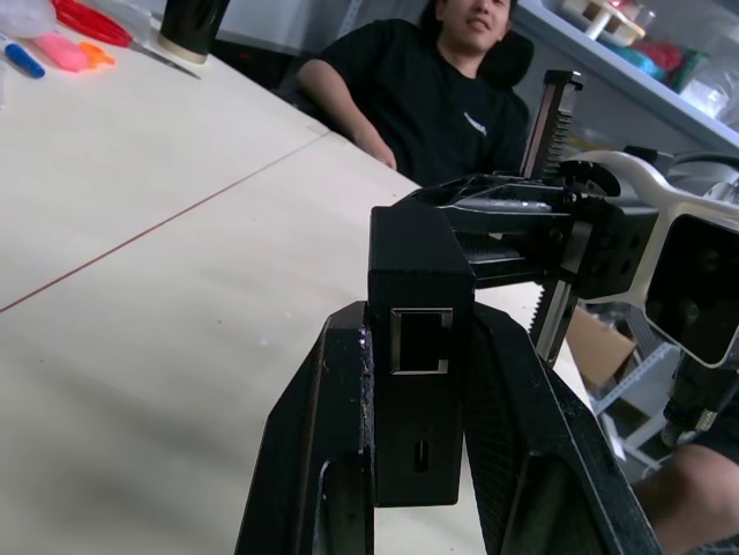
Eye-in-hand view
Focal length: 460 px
- Estimate depth: the black shirt located at (x=433, y=87). (in centimetres) Just the number.
= 103.5
- The spot at (x=59, y=82) — depth? (in centimetres) Just the number.
= 39.1
- The spot at (x=118, y=298) closer than the spot at (x=649, y=172)? Reply YES or NO.
= NO
- is the spot at (x=619, y=191) more distant from the lens than the spot at (x=365, y=510)
Reply YES or NO.
= YES
- how far away is the spot at (x=291, y=146) from the camera in this shot
(in centimetres) Just the number.
= 57.1
